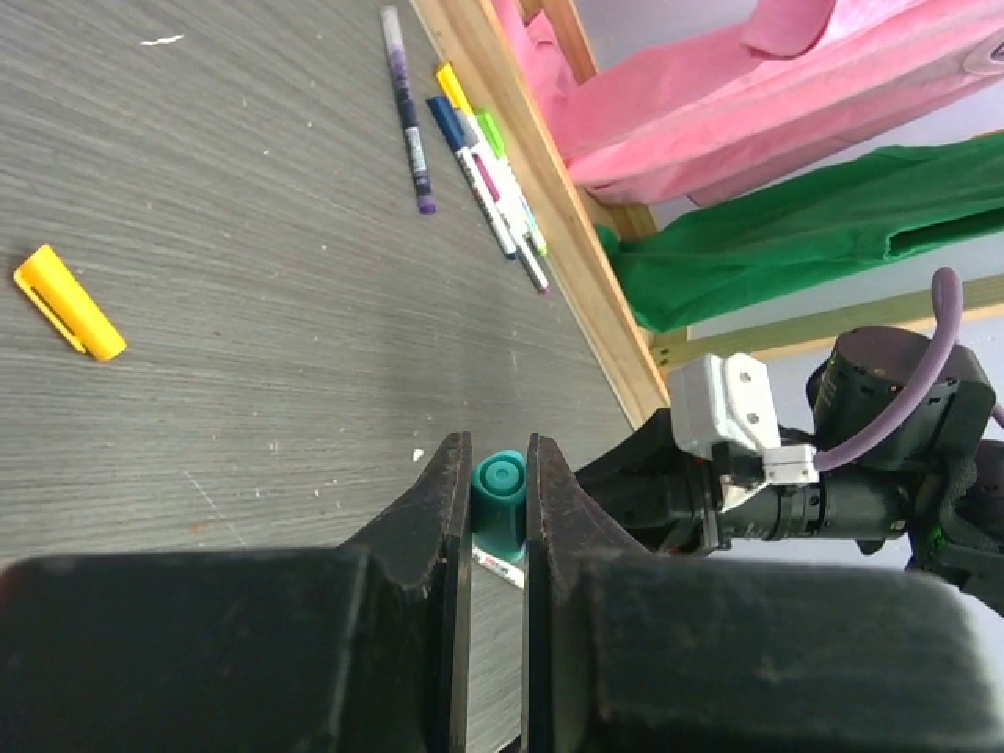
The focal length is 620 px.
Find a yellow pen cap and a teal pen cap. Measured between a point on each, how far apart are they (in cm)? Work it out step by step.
Yellow pen cap: pixel (43, 275), depth ≈ 20.1 cm
Teal pen cap: pixel (499, 477), depth ≈ 12.2 cm
Offset in the image plane ≈ 16.1 cm
Depth offset = 20.1 - 12.2 = 7.9 cm
Total distance = √(offset in the image plane² + depth offset²) = √(16.1² + 7.9²) = 17.9 cm
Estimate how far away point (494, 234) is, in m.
0.507
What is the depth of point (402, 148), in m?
0.413
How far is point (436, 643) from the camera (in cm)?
6.9
